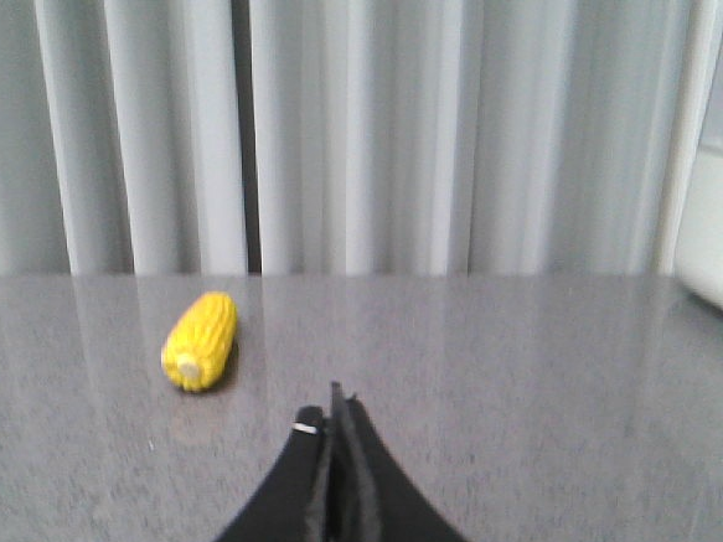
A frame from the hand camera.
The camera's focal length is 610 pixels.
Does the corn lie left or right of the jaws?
left
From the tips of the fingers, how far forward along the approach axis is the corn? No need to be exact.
roughly 0.35 m
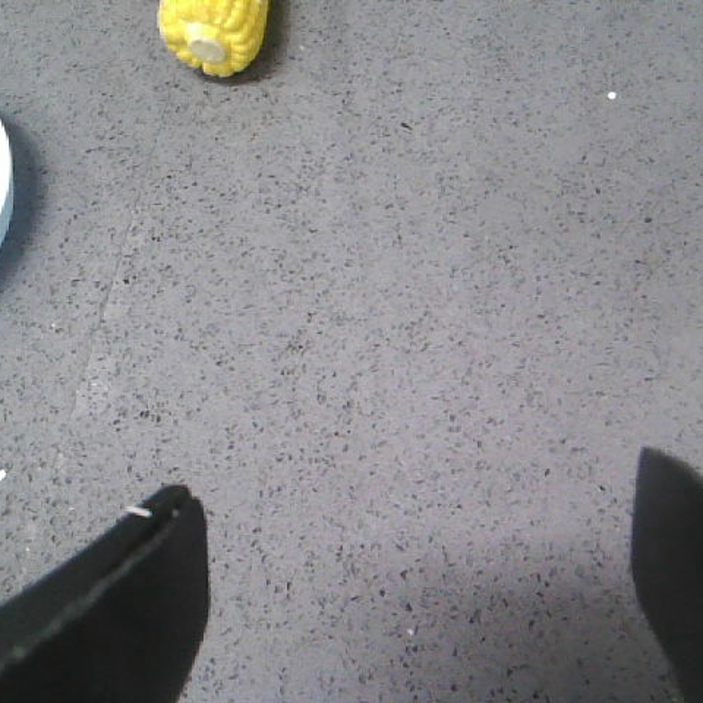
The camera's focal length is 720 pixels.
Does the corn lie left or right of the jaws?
left
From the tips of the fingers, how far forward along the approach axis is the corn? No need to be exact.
roughly 0.28 m
